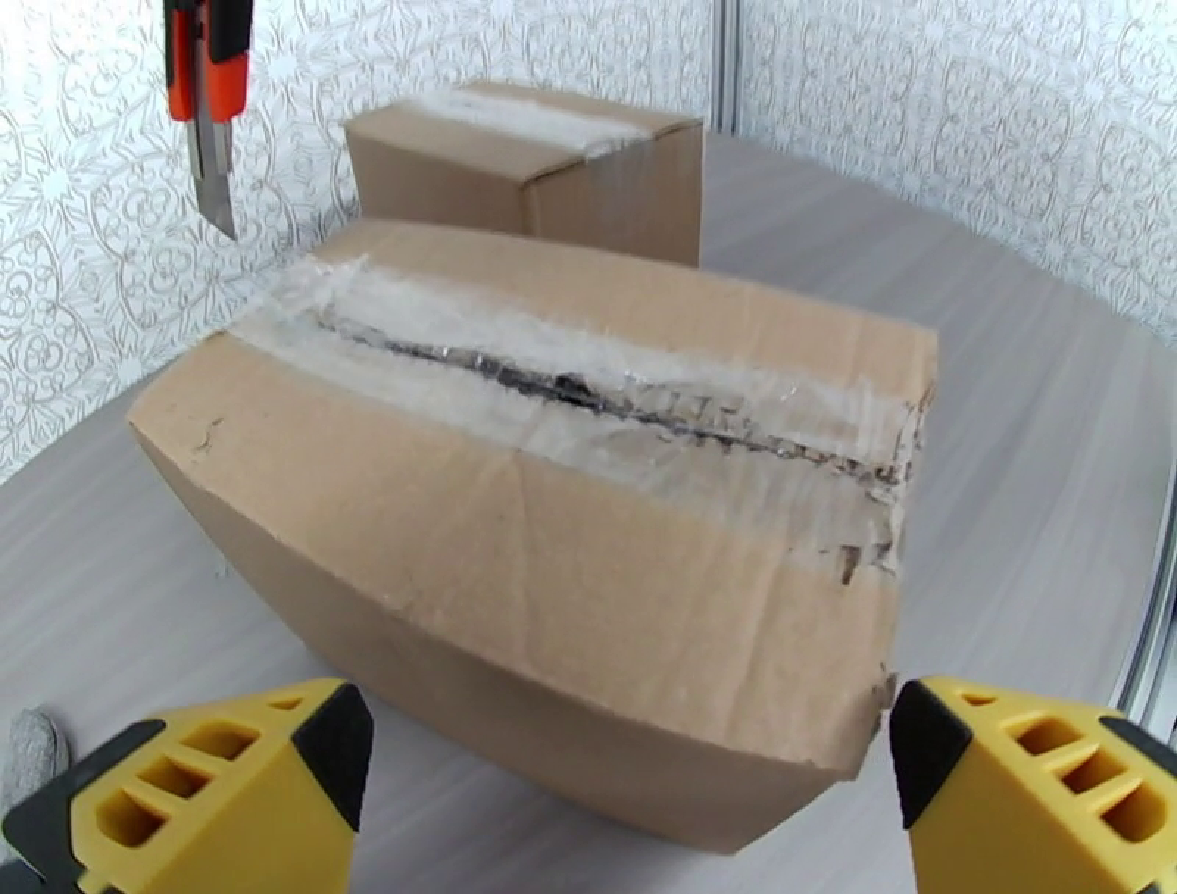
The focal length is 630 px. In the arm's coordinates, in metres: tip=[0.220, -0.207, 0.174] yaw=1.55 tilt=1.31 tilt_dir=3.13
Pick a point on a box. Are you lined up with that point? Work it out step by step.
Box: pixel (589, 515)
Spot straight below the gripper: (640, 758)
Gap right in the picture ~ -0.010 m
Gap up in the picture ~ 0.049 m
Picture right, in the arm's axes = (cos(yaw), sin(yaw)) = (cos(1.55), sin(1.55)) = (0.021, 1.000)
Picture up, in the arm's axes = (-sin(yaw), cos(yaw)) = (-1.000, 0.021)
Move = gap right * picture right + gap up * picture up = -0.010 * (0.021, 1.000) + 0.049 * (-1.000, 0.021) = (-0.049, -0.009) m
Goal = tip + move = (0.220, -0.207) + (-0.049, -0.009) = (0.171, -0.216) m
Length of the move = sqrt((-0.049)**2 + (-0.009)**2) = 0.050 m
Lined up (within 0.02 m)? 0.050 >= 0.02, so no
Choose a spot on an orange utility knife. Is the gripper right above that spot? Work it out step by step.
Orange utility knife: pixel (206, 88)
Spot straight below the gripper: (640, 758)
Gap right in the picture ~ -0.119 m
Gap up in the picture ~ 0.120 m
Picture right, in the arm's axes = (cos(yaw), sin(yaw)) = (cos(1.55), sin(1.55)) = (0.021, 1.000)
Picture up, in the arm's axes = (-sin(yaw), cos(yaw)) = (-1.000, 0.021)
Move = gap right * picture right + gap up * picture up = -0.119 * (0.021, 1.000) + 0.120 * (-1.000, 0.021) = (-0.122, -0.116) m
Goal = tip + move = (0.220, -0.207) + (-0.122, -0.116) = (0.098, -0.323) m
Length of the move = sqrt((-0.122)**2 + (-0.116)**2) = 0.168 m
Lined up (within 0.02 m)? 0.168 >= 0.02, so no
